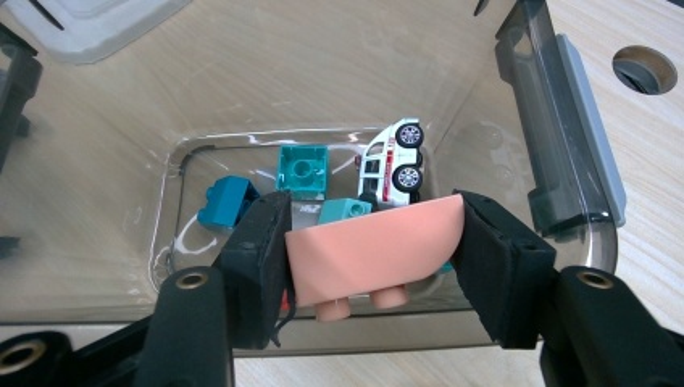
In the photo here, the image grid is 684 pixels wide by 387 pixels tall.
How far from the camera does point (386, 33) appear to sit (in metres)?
0.303

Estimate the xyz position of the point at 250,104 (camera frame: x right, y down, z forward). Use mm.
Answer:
(-72, -71, 279)

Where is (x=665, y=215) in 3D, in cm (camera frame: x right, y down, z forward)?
(22.7, 1.6, 24.4)

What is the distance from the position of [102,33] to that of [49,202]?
150mm

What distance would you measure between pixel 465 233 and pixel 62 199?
0.289m

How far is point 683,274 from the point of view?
0.753 ft

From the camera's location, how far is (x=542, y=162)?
13.0 cm

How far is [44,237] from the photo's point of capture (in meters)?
0.246

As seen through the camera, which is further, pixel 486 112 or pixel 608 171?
pixel 486 112

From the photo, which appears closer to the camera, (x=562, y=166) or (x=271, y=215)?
(x=271, y=215)

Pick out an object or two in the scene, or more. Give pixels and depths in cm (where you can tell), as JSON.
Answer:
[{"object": "white toy car", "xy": [391, 165], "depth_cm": 21.0}, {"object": "teal brick", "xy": [302, 171], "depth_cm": 23.5}, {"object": "salmon-pink brick", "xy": [375, 249], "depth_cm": 8.9}, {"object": "blue brick", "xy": [225, 200], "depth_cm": 21.4}, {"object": "clear plastic bin", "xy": [557, 121]}]

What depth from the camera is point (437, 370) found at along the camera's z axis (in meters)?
0.212

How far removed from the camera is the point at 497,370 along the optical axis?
0.694ft

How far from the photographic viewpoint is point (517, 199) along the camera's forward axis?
145 mm

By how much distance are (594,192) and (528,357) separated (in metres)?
0.146

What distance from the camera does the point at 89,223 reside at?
9.79 inches

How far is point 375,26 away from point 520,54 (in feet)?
0.624

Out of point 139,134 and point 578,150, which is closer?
point 578,150
